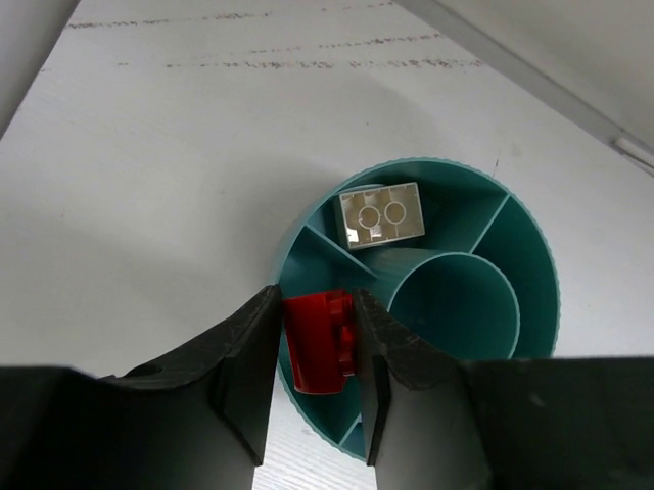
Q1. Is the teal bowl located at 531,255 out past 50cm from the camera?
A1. no

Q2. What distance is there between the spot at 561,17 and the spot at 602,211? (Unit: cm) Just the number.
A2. 15.2

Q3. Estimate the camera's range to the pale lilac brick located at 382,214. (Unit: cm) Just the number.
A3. 23.4

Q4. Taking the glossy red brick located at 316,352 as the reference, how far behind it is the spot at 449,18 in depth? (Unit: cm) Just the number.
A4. 16.1

